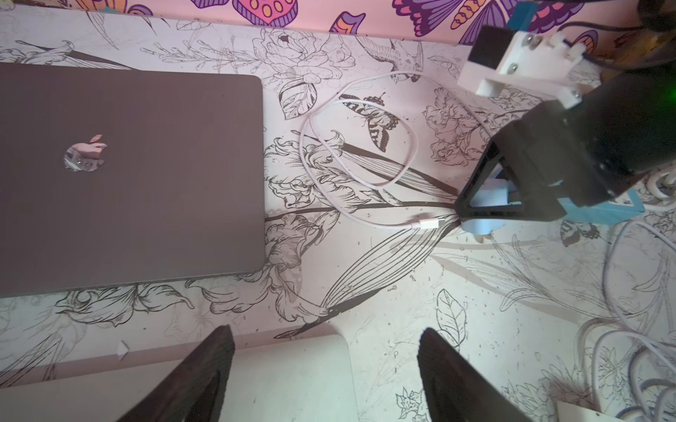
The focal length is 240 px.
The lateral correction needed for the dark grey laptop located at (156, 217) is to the left.
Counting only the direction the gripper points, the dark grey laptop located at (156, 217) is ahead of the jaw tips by 11.0 cm.
